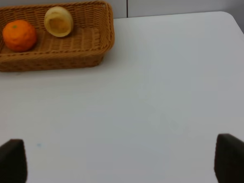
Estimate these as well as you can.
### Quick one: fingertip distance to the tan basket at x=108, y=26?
44.9 centimetres

